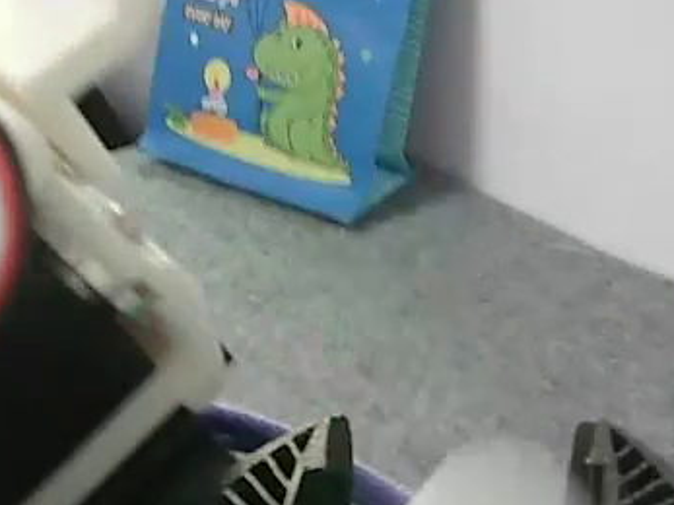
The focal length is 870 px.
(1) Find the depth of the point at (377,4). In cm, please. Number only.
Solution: 53.5
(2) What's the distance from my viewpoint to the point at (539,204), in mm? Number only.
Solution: 577
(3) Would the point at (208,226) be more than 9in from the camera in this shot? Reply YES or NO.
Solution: YES
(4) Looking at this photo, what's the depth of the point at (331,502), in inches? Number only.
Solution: 4.5
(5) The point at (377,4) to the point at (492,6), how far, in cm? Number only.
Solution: 7.9
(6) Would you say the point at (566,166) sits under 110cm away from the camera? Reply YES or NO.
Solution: YES
